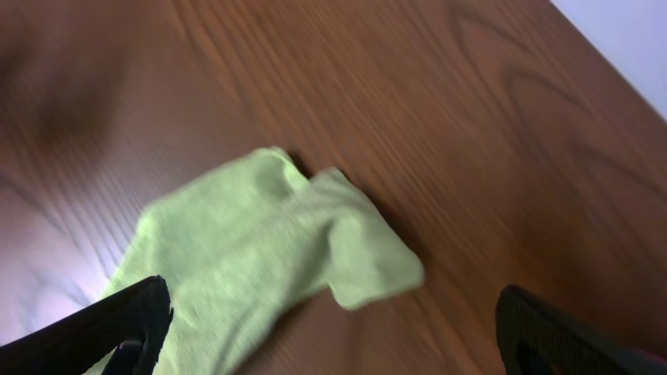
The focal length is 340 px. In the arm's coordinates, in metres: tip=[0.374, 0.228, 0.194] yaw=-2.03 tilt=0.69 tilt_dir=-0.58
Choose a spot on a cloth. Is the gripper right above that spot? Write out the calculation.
Cloth: at (251, 245)
Spot straight below the gripper: (308, 287)
Gap right in the picture ≈ -0.038 m
Gap up in the picture ≈ 0.028 m
Picture right, in the arm's axes = (cos(yaw), sin(yaw)) = (cos(-2.03), sin(-2.03)) = (-0.443, -0.896)
Picture up, in the arm's axes = (-sin(yaw), cos(yaw)) = (0.896, -0.443)
Move = gap right * picture right + gap up * picture up = -0.038 * (-0.443, -0.896) + 0.028 * (0.896, -0.443) = (0.042, 0.022) m
Goal = tip + move = (0.374, 0.228) + (0.042, 0.022) = (0.416, 0.250) m
Length of the move = sqrt(0.042^2 + 0.022^2) = 0.047 m
Lined up (within 0.02 m)? 0.047 >= 0.02, so no
